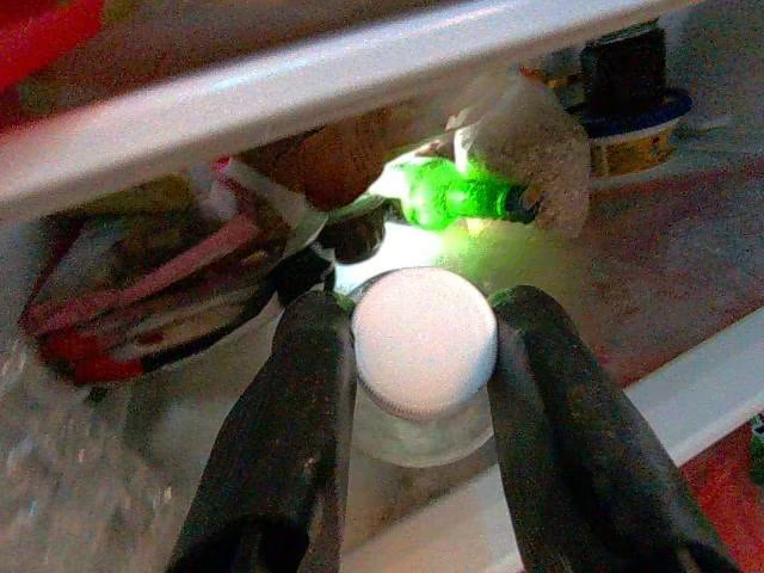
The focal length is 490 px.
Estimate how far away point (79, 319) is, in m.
0.310
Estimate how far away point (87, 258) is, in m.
0.336
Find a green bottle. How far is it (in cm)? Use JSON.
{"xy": [444, 193], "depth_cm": 42.9}
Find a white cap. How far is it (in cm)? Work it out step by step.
Location: (423, 321)
Edge pixels: (419, 267), (432, 418)
Size in the image = √((432 - 419)² + (418 - 267)²) = 152 px
Actual size ≈ 2.9 cm
Distance from the camera = focal length × actual size / size in the image = 490 × 2.9 / 152 = 9.3 cm
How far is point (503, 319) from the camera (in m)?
0.090
